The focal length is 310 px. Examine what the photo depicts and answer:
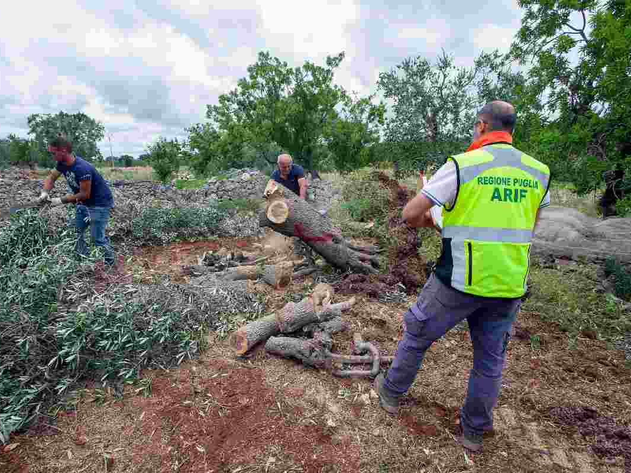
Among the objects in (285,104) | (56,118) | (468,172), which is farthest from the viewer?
(56,118)

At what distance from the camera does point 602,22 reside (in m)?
6.16

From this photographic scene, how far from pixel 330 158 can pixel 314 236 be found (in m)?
13.4

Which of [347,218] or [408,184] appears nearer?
[347,218]

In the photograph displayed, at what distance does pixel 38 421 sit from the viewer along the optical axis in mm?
1995

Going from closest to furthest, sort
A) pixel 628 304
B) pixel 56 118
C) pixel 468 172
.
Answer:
pixel 468 172, pixel 628 304, pixel 56 118

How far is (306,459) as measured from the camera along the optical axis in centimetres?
178

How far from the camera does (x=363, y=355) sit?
272 cm

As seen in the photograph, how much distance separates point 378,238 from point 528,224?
12.5 ft

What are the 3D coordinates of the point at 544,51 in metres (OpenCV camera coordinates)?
(5.21, -4.21, 7.15)

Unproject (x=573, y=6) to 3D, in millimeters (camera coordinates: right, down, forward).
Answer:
(5753, -5149, 7039)

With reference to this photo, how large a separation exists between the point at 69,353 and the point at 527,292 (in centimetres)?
316

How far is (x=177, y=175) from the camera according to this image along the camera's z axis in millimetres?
16816

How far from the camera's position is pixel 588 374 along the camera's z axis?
2.66 meters

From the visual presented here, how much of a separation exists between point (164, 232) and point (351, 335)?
4.50m

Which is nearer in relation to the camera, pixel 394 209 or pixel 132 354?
pixel 132 354

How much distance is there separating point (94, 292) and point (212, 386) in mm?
1352

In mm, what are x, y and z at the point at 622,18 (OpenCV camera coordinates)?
(5698, -4063, 5878)

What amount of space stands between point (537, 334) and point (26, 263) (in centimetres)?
580

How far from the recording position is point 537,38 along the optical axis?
7910 mm

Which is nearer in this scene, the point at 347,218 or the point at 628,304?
the point at 628,304

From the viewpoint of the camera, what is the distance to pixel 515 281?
161 centimetres

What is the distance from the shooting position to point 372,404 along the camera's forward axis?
7.19 feet
